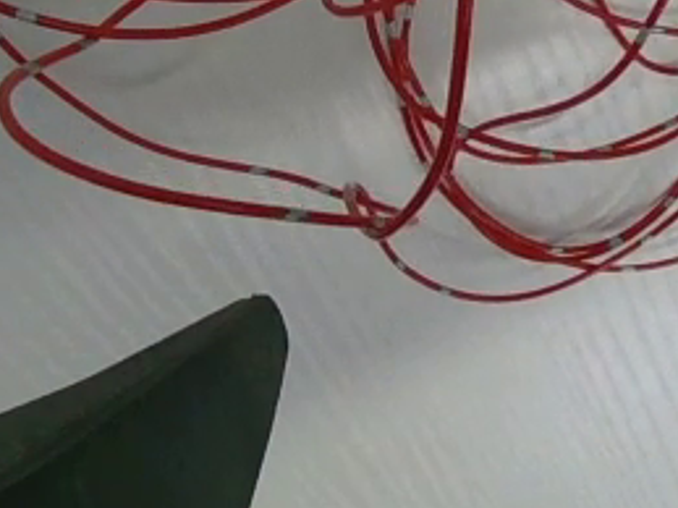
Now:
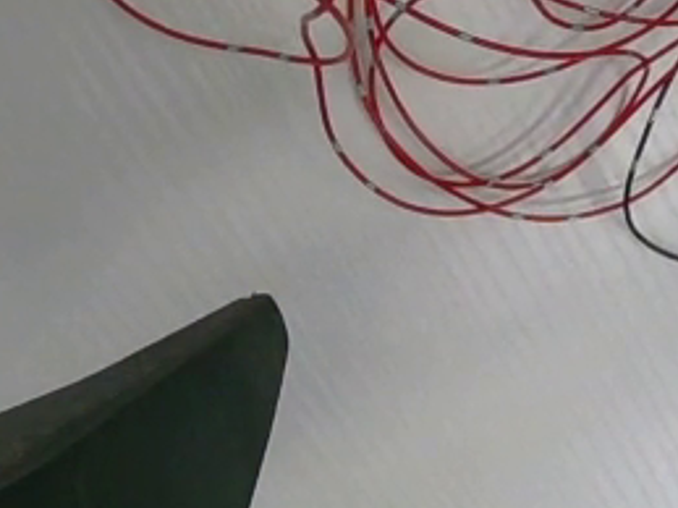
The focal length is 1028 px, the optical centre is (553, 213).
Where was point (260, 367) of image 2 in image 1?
on the gripper
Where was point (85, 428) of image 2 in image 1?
on the gripper
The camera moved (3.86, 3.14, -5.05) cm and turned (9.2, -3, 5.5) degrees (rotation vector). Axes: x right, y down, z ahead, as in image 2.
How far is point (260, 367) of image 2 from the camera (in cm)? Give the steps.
Match in image 1: it moves with the camera, so can't triangulate
Depth ≈ 14.2 cm
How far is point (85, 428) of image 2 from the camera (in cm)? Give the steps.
Match in image 1: it moves with the camera, so can't triangulate
Depth ≈ 9.7 cm
